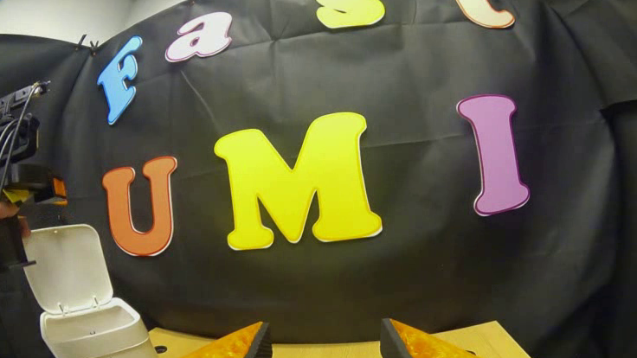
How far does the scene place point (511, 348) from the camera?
425 millimetres

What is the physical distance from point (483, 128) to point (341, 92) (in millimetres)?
349

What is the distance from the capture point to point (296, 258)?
2.010ft

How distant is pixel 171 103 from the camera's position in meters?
0.708

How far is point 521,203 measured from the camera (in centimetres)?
53.7

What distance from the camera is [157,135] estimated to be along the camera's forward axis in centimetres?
70.3

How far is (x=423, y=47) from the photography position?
1.998 feet

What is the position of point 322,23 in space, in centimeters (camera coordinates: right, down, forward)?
(0.6, -49.5, 66.7)

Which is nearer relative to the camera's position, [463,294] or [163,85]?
[463,294]

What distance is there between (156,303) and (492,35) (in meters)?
1.346

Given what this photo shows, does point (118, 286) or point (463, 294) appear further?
point (118, 286)

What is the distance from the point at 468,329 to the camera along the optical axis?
57.6 centimetres

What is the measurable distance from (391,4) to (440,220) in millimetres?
692

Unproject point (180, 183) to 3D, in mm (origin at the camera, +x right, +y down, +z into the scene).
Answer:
(-368, 8, 678)

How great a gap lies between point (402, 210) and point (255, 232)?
13.38 inches

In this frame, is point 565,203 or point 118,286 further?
point 118,286

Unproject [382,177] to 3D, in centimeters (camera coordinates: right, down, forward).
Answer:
(14.0, -0.4, 59.3)

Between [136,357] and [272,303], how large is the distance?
1.267 feet

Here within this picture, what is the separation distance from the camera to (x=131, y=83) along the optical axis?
0.747 meters

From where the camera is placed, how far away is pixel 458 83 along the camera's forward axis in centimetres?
58.3

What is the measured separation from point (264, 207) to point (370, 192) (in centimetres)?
24.6
